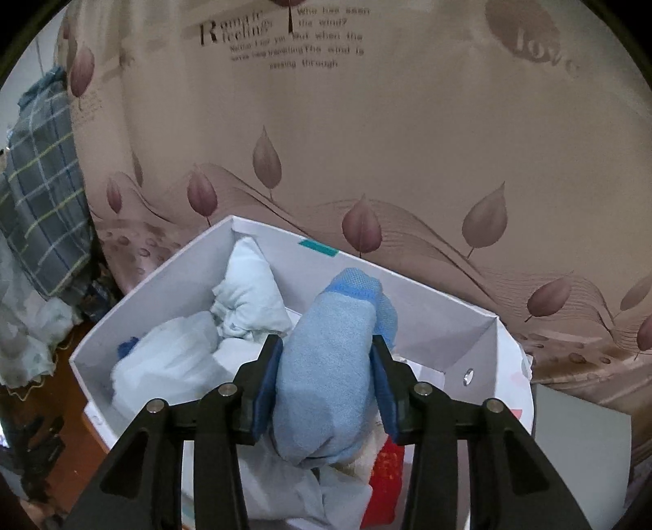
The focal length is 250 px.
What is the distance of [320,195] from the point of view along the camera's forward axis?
32.8cm

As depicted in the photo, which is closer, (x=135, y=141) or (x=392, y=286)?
(x=392, y=286)

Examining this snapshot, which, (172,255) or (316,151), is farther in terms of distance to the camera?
(172,255)

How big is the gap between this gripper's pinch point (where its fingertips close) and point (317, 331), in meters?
0.022

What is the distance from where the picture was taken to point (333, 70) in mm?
196

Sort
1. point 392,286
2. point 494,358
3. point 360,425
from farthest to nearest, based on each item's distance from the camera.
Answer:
point 392,286, point 494,358, point 360,425

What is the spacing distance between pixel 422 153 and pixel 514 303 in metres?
0.254

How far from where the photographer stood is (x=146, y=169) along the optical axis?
1.177 ft

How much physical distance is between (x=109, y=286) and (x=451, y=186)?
1.104 meters

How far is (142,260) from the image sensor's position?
505 millimetres

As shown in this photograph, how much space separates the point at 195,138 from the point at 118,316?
302 mm

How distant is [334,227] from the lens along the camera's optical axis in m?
0.357

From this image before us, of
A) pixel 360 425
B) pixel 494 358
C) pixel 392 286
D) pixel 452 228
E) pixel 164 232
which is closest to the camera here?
pixel 360 425

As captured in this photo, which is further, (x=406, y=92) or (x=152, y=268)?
(x=152, y=268)

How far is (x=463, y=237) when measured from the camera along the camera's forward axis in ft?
0.902

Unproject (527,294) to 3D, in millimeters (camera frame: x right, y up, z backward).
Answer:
(286, -25, -269)

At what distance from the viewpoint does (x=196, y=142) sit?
325mm

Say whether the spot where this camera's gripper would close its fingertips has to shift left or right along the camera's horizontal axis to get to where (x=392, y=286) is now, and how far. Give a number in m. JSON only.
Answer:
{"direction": "right", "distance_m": 0.060}

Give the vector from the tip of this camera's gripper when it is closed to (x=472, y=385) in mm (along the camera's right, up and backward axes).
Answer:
(132, -61, -55)

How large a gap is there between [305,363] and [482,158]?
0.818 feet

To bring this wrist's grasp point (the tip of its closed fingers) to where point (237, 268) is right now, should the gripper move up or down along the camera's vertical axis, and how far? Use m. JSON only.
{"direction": "up", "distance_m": 0.047}

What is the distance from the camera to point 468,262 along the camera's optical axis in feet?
0.977

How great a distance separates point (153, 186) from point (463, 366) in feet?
1.865

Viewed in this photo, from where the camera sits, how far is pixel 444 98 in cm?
17.3

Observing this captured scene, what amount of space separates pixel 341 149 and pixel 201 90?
0.756 feet

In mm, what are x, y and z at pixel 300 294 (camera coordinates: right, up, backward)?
(-28, -20, -287)

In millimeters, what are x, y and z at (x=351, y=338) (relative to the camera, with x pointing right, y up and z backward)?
(12, -27, -108)
